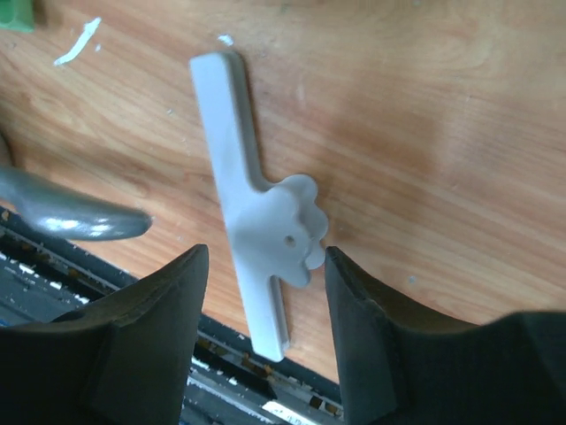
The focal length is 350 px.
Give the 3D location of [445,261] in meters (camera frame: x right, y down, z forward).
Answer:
(0.071, 0.022, 0.147)

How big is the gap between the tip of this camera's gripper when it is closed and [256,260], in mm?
10

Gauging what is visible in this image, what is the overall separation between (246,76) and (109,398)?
0.118 metres

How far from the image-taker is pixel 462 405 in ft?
0.149

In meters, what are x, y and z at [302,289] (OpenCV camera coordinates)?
(0.011, 0.040, 0.171)

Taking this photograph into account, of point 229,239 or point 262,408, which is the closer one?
point 229,239

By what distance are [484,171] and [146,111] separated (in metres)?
0.144

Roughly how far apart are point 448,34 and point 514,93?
0.030 meters

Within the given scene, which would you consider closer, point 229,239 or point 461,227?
point 461,227

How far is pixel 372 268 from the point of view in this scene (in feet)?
0.515

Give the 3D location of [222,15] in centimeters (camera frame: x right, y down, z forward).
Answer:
(-2.3, -7.5, 13.2)

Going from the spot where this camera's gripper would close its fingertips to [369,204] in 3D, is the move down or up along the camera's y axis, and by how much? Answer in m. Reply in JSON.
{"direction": "up", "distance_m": 0.022}

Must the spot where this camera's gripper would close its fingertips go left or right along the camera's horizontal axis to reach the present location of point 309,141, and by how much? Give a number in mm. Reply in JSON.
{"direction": "right", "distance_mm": 19}

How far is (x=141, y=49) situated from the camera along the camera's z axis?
0.479 ft

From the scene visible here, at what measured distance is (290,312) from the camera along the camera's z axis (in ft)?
0.585

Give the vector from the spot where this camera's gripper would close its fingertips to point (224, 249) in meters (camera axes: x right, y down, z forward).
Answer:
(-0.022, 0.000, 0.025)

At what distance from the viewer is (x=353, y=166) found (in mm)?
142

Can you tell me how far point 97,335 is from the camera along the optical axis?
0.060m

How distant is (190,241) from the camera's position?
178 millimetres

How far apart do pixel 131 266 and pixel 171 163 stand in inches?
2.82

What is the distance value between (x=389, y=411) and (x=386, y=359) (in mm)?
14

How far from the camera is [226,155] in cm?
14.5

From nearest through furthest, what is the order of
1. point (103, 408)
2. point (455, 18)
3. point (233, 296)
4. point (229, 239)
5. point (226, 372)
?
point (103, 408), point (455, 18), point (229, 239), point (233, 296), point (226, 372)

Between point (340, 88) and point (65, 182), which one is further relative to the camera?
point (65, 182)

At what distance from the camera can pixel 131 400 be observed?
0.074m

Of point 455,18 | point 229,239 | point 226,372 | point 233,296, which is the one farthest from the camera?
point 226,372

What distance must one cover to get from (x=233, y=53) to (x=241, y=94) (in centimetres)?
1.6
